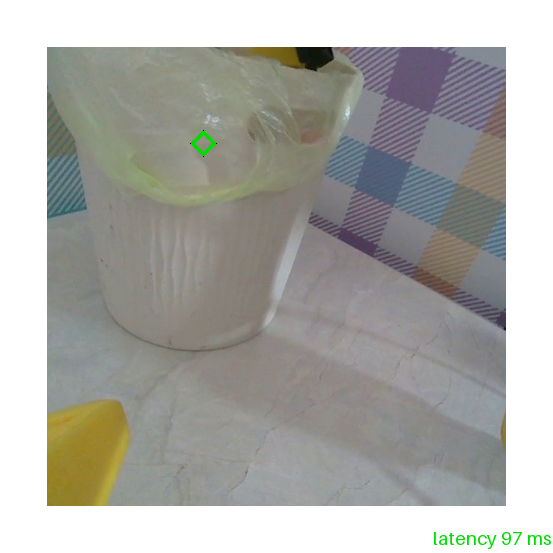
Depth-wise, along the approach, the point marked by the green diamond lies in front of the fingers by 20.6 cm.
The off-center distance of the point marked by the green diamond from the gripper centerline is 7.5 cm left.
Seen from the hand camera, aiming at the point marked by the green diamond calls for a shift up.
